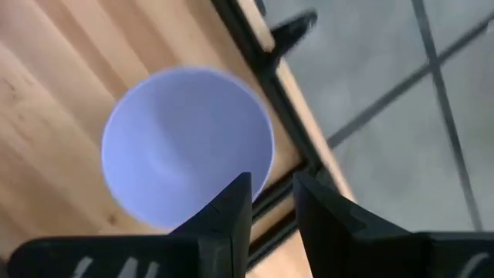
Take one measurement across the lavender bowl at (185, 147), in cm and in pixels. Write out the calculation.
Physical span ~ 14.8 cm
Edge pixels: (103, 172), (266, 115)
Span in pixels = sqrt((266 - 103)**2 + (172 - 115)**2) = 173 px
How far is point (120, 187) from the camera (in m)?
0.213
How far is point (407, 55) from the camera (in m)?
1.479
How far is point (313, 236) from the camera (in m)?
0.080
